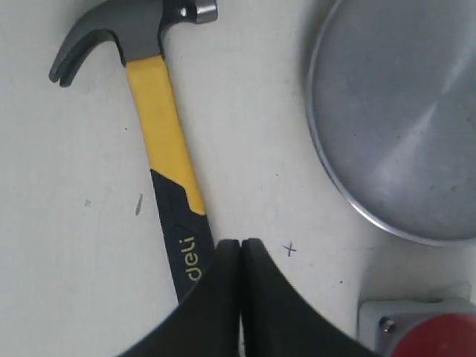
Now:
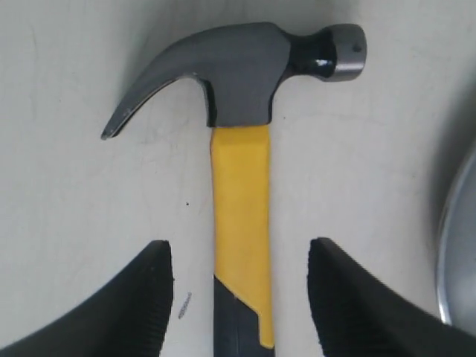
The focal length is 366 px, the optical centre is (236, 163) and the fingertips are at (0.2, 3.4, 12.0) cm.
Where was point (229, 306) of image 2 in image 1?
[161, 185]
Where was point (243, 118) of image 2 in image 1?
[143, 52]
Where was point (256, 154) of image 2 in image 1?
[158, 75]
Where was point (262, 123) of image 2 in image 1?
[156, 53]
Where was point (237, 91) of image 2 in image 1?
[133, 34]
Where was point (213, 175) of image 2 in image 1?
[132, 96]
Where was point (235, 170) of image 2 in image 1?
[145, 88]
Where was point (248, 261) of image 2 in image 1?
[168, 151]
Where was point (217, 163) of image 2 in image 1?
[133, 85]
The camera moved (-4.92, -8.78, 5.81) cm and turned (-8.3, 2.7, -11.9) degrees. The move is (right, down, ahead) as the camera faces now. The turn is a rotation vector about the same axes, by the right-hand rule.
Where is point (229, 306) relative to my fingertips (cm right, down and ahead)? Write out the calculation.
In image 1: (161, 185)
Lens distortion: small
Without the rotation = (161, 185) rotated by (8.3, -2.7, 11.9) degrees = (145, 114)
Shift in y = 114 - 306 = -192 px
Pixels from centre = 114 - 163 = -49 px
Depth = (focal length * move down - pixels from centre * move ahead) / shift = (366 * (-8.78) - (-49) * 5.81) / (-192) = (-3213.48 - (-284.69)) / (-192) = -2928.79 / (-192) = 15.3 cm
Right of the camera = (x - centre x) * depth / focal length = (229 - 236) * 15.3 / 366 = -0.3 cm
Down from the camera = (y - centre y) * depth / focal length = (306 - 163) * 15.3 / 366 = 6.0 cm
Offset = (right, down, depth) - fingertips = (-0.3, 6.0, 15.3) - (0.2, 3.4, 12.0) = (-0.5, 2.6, 3.3) cm
Would closing now pinch that exact spot? no
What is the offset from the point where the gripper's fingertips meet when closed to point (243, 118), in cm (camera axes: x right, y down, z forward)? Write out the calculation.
In image 1: (143, 52)
Lens distortion: small
Without the rotation = (143, 52) rotated by (8.3, -2.7, 11.9) degrees = (151, -31)
Shift in y = -31 - 118 = -149 px
Pixels from centre = -31 - 163 = -194 px
Depth = (focal length * move down - pixels from centre * move ahead) / shift = (366 * (-8.78) - (-194) * 5.81) / (-149) = (-3213.48 - (-1127.14)) / (-149) = -2086.34 / (-149) = 14.0 cm
Right of the camera = (x - centre x) * depth / focal length = (243 - 236) * 14.0 / 366 = 0.3 cm
Down from the camera = (y - centre y) * depth / focal length = (118 - 163) * 14.0 / 366 = -1.7 cm
Offset = (right, down, depth) - fingertips = (0.3, -1.7, 14.0) - (0.2, 3.4, 12.0) = (0.1, -5.1, 2.0) cm
Would closing now pinch that exact spot? no
